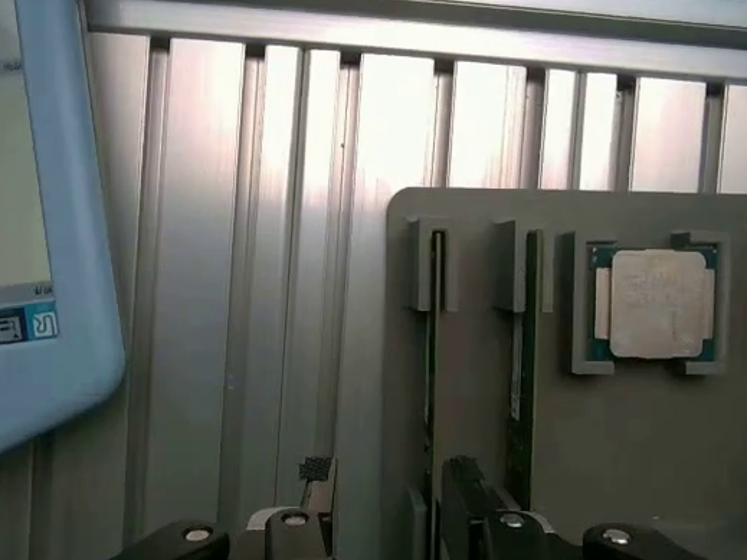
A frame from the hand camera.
From the look of it, the square silver processor at [662, 288] is twenty-two centimetres from the camera.
The square silver processor at [662, 288] is roughly four centimetres across.
